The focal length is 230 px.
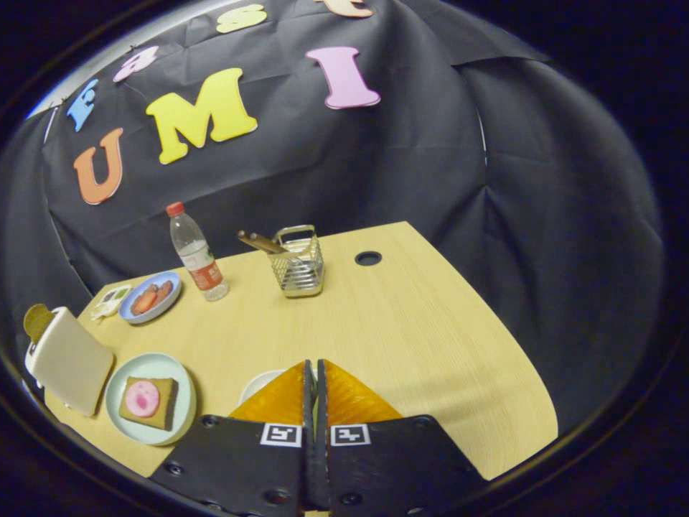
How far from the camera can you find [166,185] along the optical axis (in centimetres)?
55.9

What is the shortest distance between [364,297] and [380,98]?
0.668 meters

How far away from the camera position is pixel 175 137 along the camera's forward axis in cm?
49.0

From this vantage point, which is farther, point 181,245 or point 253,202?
point 253,202

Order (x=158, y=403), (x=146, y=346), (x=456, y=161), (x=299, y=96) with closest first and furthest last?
(x=158, y=403), (x=146, y=346), (x=299, y=96), (x=456, y=161)

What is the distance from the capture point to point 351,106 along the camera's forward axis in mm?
550

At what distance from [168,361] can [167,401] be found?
8.9cm

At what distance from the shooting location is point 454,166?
2.183 ft

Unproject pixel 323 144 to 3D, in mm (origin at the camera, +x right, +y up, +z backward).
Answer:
(-54, 390, -610)

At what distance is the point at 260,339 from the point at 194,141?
69.3 centimetres

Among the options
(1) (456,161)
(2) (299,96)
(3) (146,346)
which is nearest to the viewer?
(3) (146,346)

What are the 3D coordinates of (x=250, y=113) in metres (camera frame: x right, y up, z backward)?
(-0.265, 0.509, -0.518)

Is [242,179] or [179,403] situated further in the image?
[242,179]

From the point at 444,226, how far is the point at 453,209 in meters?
0.083

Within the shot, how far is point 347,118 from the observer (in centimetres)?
57.3

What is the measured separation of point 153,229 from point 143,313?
16.42 inches

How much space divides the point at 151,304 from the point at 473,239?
105.8cm

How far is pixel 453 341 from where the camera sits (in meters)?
0.274

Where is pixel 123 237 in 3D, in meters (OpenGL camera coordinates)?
(-0.843, 0.102, -0.576)

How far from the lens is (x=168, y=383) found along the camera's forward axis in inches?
8.05

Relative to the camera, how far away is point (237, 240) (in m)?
0.710

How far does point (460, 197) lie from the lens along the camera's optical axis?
72.0 centimetres

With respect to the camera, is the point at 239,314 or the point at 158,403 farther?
the point at 239,314
